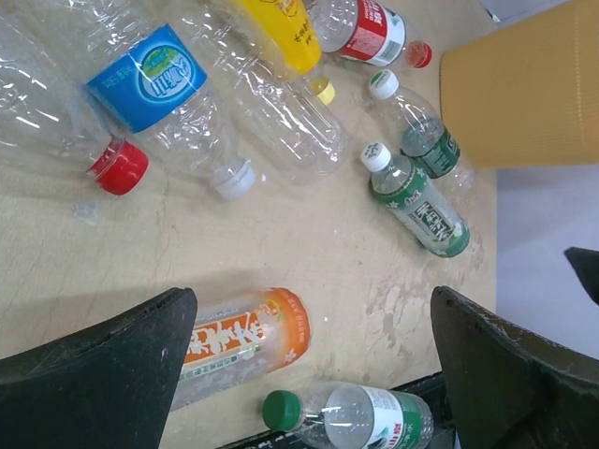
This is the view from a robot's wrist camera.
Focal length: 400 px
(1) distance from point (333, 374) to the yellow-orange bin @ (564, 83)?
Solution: About 47.3 cm.
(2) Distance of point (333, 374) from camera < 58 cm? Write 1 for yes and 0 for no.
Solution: 1
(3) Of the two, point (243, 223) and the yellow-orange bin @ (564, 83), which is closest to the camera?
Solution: Point (243, 223).
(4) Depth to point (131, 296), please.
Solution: About 28.9 cm.
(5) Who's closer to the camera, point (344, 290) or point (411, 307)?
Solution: Point (344, 290).
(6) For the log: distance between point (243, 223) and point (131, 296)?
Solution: About 11.0 cm.
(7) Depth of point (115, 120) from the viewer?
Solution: About 27.7 cm.
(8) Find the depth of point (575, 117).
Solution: About 49.9 cm.
